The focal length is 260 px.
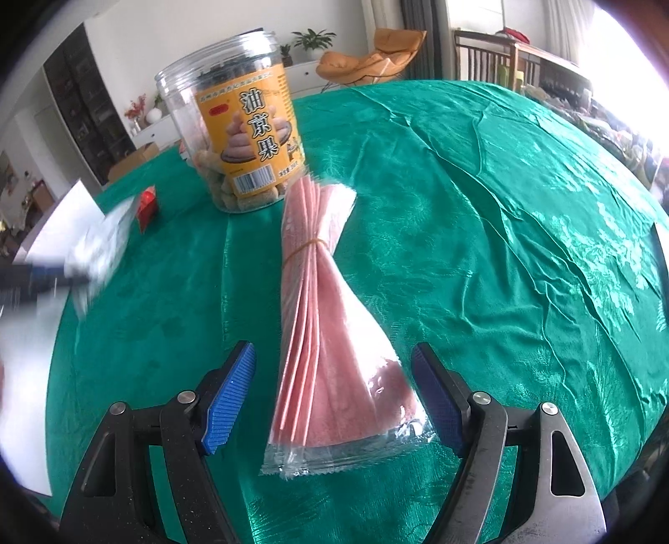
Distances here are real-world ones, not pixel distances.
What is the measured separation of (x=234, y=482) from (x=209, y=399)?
7.1 cm

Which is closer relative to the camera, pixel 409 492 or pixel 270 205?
pixel 409 492

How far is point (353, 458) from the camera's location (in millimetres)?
87

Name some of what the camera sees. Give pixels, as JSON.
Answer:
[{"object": "clear snack jar", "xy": [238, 121]}]

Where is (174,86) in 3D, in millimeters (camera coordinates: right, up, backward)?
(-118, 144, -127)

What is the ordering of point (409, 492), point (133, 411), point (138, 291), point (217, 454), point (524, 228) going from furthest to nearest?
point (138, 291) > point (524, 228) > point (217, 454) > point (409, 492) > point (133, 411)

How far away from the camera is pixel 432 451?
0.301 feet

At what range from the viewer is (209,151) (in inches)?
6.94

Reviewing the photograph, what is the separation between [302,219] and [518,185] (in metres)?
0.205

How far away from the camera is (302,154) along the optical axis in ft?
0.735

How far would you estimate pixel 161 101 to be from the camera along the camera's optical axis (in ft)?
6.104

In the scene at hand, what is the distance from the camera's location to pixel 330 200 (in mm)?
162

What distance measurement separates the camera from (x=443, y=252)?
15.7cm

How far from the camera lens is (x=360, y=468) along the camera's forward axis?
0.308ft

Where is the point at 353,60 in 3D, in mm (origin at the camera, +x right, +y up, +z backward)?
(175, 1716, -1495)

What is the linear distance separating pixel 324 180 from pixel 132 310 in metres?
0.214

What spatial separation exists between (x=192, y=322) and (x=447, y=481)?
18.0cm

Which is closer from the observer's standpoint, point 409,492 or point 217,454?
point 409,492
